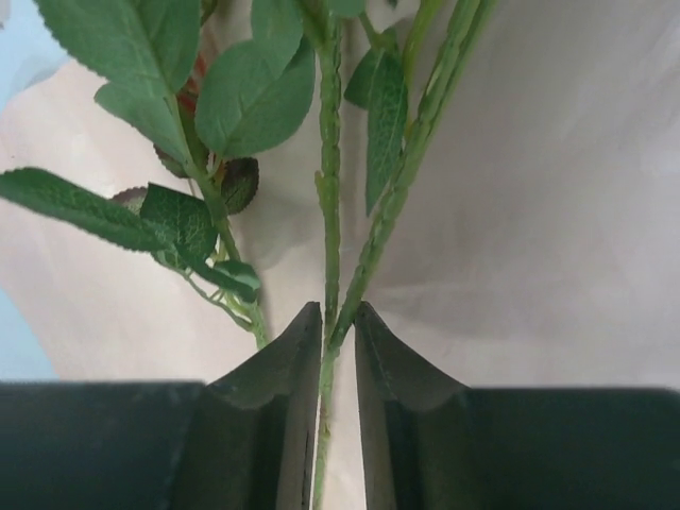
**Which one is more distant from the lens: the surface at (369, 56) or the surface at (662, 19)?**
The surface at (369, 56)

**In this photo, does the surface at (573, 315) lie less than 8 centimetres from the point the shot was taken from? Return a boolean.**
False

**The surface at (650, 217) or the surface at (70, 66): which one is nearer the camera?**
The surface at (650, 217)

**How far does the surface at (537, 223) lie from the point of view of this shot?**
11.1 centimetres

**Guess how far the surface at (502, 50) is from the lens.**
9.6 centimetres

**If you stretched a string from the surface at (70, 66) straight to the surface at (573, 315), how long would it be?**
21.0 centimetres

